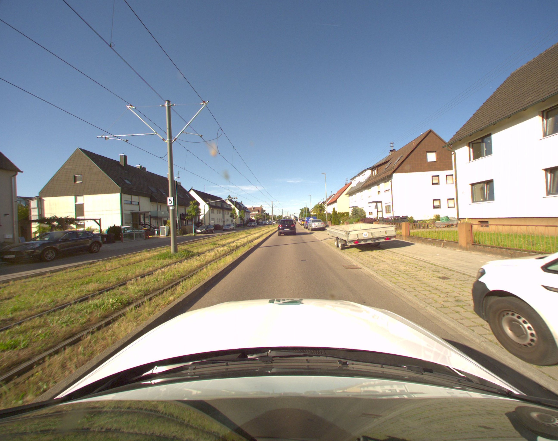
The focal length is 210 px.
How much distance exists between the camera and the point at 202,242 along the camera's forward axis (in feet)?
57.7

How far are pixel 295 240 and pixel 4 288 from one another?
12.8 metres

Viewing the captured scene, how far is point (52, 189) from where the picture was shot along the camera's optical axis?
28.6 meters

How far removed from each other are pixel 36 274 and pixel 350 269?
34.2 ft

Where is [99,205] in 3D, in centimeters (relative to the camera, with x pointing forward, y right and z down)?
(2832, -2485, -189)

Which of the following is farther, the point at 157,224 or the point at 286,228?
the point at 157,224

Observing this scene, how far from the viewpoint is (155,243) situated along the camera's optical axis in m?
20.4

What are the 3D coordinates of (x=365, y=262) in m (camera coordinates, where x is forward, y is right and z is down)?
(7.03, 2.78, 1.45)

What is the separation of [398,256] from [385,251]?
3.01 ft

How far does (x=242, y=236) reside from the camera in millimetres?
20622

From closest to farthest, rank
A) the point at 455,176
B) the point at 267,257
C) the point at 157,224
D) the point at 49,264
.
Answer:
the point at 267,257 → the point at 49,264 → the point at 455,176 → the point at 157,224

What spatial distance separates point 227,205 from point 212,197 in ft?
20.1

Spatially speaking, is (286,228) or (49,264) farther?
(286,228)

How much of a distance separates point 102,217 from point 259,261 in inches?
1229

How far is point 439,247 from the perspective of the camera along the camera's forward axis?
841cm

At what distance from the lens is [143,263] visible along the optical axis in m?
8.24

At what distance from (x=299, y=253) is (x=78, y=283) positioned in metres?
7.34

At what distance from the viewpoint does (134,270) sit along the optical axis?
6.60 meters

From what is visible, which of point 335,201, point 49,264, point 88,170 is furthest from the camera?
point 335,201

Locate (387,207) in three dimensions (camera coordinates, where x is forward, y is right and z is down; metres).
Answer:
(26.47, 13.25, -1.51)

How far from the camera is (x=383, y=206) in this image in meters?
26.7

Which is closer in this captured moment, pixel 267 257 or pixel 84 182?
pixel 267 257

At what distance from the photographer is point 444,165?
23.5 metres
